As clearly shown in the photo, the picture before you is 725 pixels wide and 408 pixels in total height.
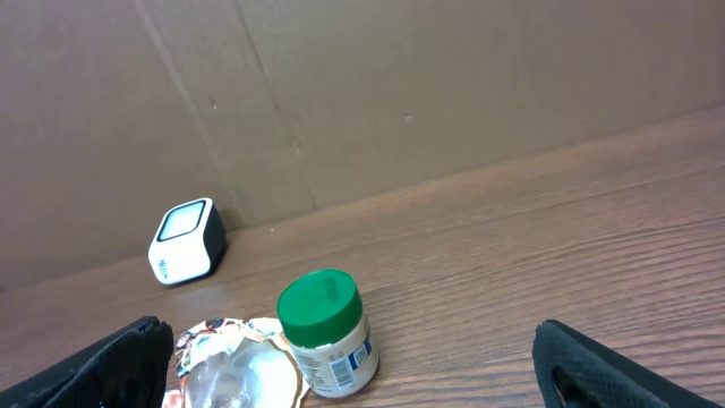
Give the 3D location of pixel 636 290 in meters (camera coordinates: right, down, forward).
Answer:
(0.234, 0.074, 0.307)

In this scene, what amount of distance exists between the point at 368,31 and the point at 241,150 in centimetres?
28.4

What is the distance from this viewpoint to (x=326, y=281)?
0.994 ft

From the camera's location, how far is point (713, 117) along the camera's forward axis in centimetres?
52.6

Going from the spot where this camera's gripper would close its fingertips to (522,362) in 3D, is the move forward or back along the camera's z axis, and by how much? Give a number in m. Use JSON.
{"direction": "forward", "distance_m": 0.186}

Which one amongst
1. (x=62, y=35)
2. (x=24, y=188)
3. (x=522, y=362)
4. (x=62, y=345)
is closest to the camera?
(x=522, y=362)

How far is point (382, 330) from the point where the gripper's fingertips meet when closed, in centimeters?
27.6

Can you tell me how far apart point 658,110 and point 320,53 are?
0.53 meters

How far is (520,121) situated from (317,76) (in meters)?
0.33

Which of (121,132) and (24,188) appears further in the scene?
(24,188)

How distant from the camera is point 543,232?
16.19 inches

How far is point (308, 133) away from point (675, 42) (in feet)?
1.82

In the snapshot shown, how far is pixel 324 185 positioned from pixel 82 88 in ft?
1.40

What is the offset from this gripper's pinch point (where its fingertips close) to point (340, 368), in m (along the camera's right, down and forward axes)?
(-0.014, 0.092, 0.186)

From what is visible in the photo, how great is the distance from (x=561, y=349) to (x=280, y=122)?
1.879ft

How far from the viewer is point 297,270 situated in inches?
19.73

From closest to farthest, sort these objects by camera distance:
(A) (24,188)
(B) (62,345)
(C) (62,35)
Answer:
(B) (62,345) < (C) (62,35) < (A) (24,188)

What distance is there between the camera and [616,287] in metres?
0.32

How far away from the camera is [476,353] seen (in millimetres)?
302

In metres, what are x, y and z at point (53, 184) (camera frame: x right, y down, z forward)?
(-0.573, -0.034, 0.682)

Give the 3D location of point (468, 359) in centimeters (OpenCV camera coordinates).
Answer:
(8.9, 12.8, 29.7)

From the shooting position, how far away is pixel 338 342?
0.892 ft

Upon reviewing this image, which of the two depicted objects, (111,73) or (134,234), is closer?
(111,73)

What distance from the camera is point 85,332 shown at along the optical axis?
52.8cm

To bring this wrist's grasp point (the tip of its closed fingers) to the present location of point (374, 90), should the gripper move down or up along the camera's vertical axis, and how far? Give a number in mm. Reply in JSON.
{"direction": "up", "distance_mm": 210}

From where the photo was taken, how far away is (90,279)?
2.305 feet

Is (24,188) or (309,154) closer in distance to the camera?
(309,154)
